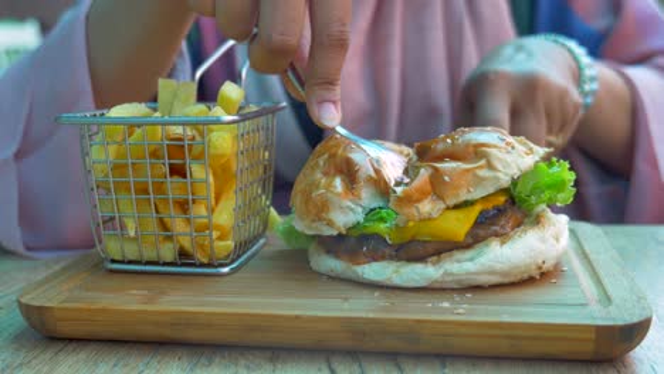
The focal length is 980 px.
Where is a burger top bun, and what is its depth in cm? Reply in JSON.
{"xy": [461, 169], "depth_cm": 43.4}
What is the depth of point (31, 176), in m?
0.567
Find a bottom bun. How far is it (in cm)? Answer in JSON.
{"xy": [466, 262], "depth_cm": 42.7}
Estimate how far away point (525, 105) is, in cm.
56.0
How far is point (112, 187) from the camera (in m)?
0.461
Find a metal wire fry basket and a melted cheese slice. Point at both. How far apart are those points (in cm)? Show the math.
Metal wire fry basket: at (179, 189), depth ≈ 45.4 cm
Melted cheese slice: at (446, 223), depth ≈ 43.0 cm
Gap in the image plane ≈ 12.2 cm
Depth gap = 45.4 − 43.0 = 2.4 cm
Distance = √(gap in the image plane² + depth gap²) = √(12.2² + 2.4²) = 12.4 cm
